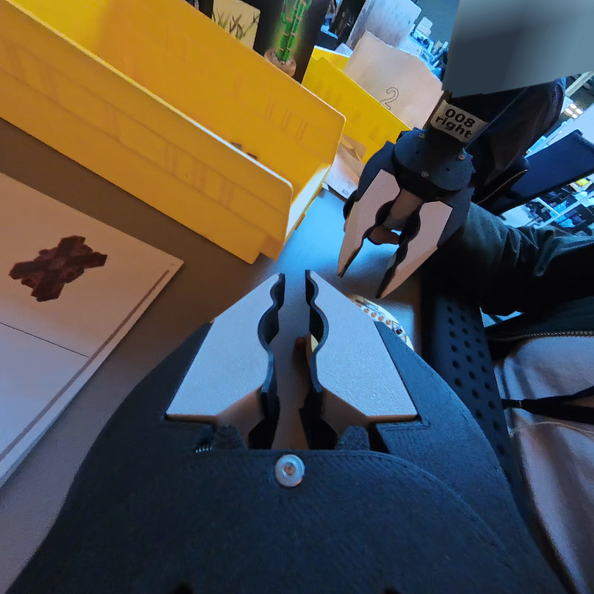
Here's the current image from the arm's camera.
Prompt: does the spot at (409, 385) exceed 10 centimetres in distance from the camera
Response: nope

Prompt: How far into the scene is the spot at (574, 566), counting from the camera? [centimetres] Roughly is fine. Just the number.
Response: 20

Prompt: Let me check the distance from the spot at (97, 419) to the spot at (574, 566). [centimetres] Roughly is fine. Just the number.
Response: 37

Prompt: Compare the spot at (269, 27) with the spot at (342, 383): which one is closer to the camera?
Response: spot at (342, 383)

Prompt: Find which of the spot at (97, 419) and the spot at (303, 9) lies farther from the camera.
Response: spot at (303, 9)

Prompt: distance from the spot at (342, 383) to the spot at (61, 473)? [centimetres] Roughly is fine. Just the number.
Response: 15

